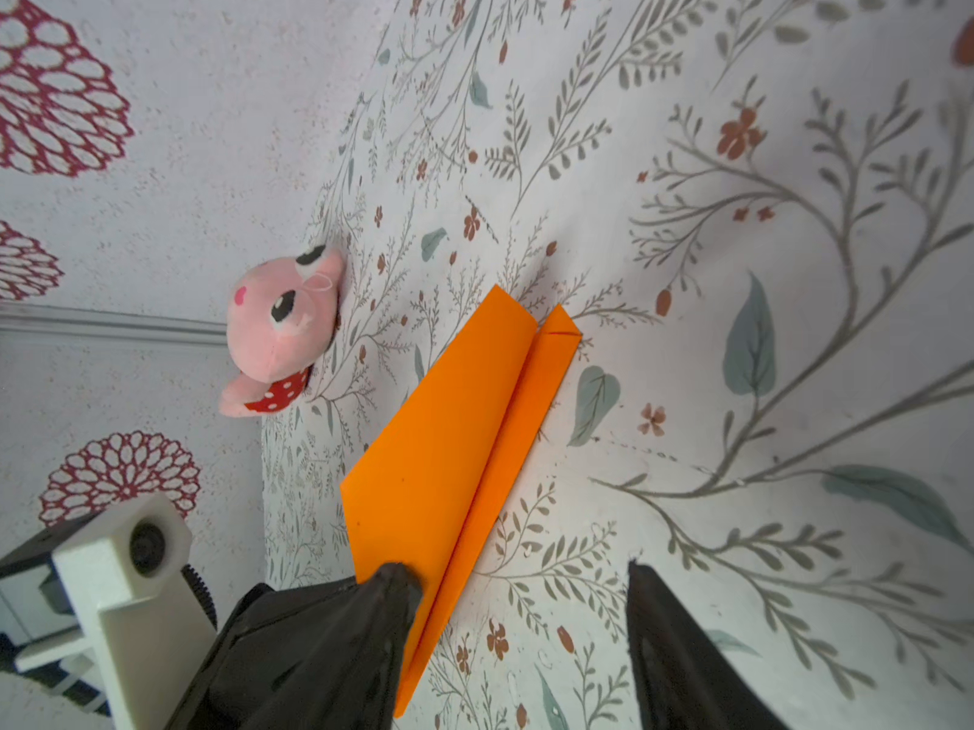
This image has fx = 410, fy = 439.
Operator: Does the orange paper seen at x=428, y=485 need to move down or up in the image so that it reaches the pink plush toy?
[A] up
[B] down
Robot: A
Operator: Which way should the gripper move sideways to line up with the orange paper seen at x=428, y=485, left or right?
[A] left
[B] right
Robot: A
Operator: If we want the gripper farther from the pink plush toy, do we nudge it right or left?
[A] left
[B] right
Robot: B
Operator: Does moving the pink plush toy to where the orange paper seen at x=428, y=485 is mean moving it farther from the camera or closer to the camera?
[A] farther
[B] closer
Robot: B
